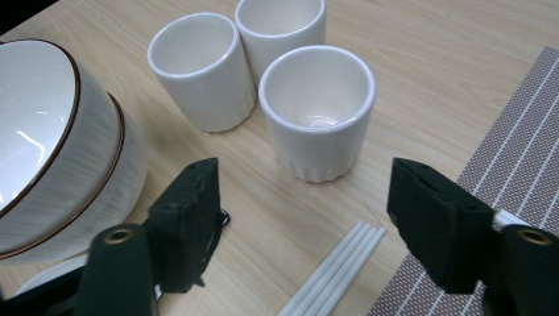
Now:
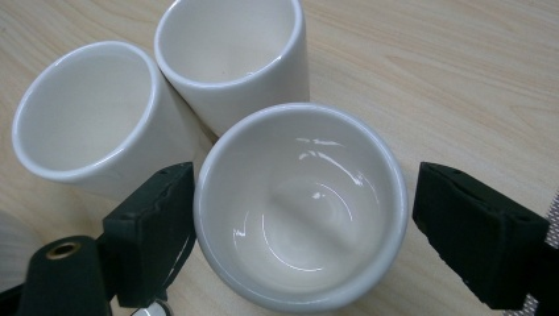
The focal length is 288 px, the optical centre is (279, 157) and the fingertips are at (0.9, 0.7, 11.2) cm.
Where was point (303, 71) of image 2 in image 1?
[322, 37]
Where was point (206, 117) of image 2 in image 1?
[257, 66]
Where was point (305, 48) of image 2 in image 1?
[325, 24]
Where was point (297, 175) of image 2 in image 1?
[316, 102]
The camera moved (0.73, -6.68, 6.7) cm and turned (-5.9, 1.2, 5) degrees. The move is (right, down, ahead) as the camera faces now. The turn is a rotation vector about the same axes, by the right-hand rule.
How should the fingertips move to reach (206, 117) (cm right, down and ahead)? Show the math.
Same point in image 1: (257, 66)
Lens distortion: small
Corrected for the turn = (257, 66) rotated by (5.9, -1.2, -5) degrees = (240, 35)
Parallax in y = 35 - 117 = -82 px
Pixels from centre = 35 - 157 = -122 px
Depth = (focal length × move down - pixels from centre × move ahead) / parallax = (288 × (-6.68) - (-122) × 6.7) / (-82) = (-1923.84 - (-817.4)) / (-82) = -1106.44 / (-82) = 13.5 cm
Right of the camera = (x - centre x) × depth / focal length = (206 - 279) × 13.5 / 288 = -3.4 cm
Down from the camera = (y - centre y) × depth / focal length = (117 - 157) × 13.5 / 288 = -1.9 cm
From the fingertips = (right, down, depth) - fingertips = (-3.4, -1.9, 13.5) - (0.9, 0.7, 11.2) = (-4.3, -2.6, 2.3) cm
Between the fingers? no
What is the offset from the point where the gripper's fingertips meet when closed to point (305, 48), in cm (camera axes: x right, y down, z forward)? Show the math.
Same point in image 1: (325, 24)
Lens distortion: small
Corrected for the turn = (325, 24) rotated by (5.9, -1.2, -5) degrees = (308, -17)
Parallax in y = -17 - 48 = -65 px
Pixels from centre = -17 - 157 = -174 px
Depth = (focal length × move down - pixels from centre × move ahead) / parallax = (288 × (-6.68) - (-174) × 6.7) / (-65) = (-1923.84 - (-1165.8)) / (-65) = -758.04 / (-65) = 11.7 cm
Right of the camera = (x - centre x) × depth / focal length = (305 - 279) × 11.7 / 288 = 1.1 cm
Down from the camera = (y - centre y) × depth / focal length = (48 - 157) × 11.7 / 288 = -4.4 cm
From the fingertips = (right, down, depth) - fingertips = (1.1, -4.4, 11.7) - (0.9, 0.7, 11.2) = (0.2, -5.1, 0.5) cm
Between the fingers? no
